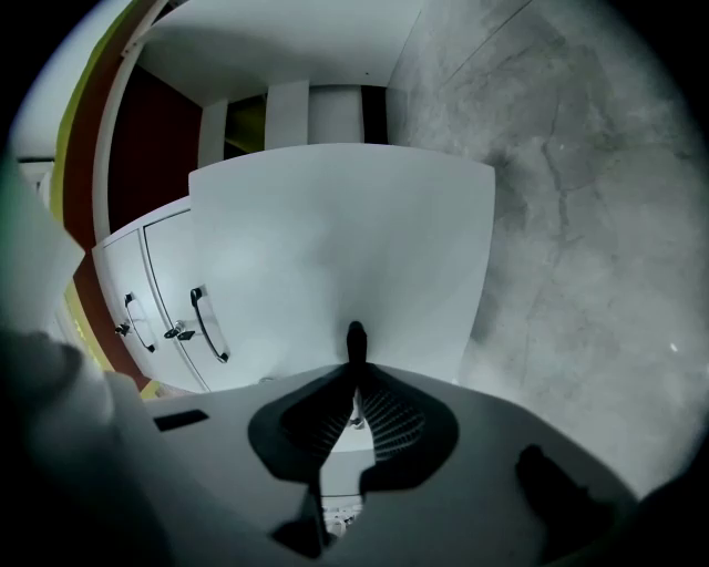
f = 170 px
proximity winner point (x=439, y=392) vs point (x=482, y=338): point (x=439, y=392)
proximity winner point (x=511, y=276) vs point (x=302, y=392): point (x=302, y=392)
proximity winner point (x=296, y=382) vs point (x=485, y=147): point (x=296, y=382)
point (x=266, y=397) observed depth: 6.0 cm
